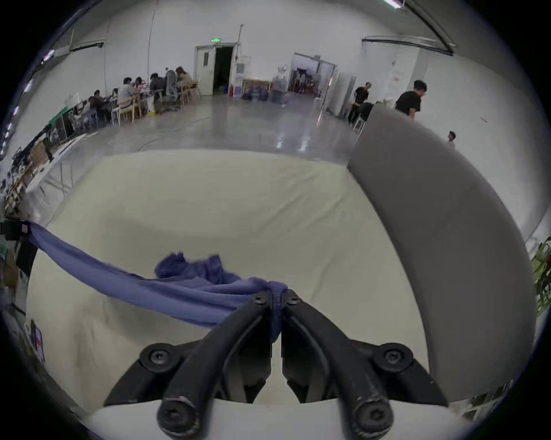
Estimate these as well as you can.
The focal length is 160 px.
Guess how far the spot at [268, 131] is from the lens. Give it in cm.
approx. 257.6cm
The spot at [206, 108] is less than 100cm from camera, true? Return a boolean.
false
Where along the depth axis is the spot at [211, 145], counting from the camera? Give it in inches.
approx. 75.4in
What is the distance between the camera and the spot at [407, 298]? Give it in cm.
approx. 44.5cm
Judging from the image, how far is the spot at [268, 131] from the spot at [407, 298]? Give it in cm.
approx. 289.8cm
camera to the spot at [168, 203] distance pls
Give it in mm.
approx. 552mm
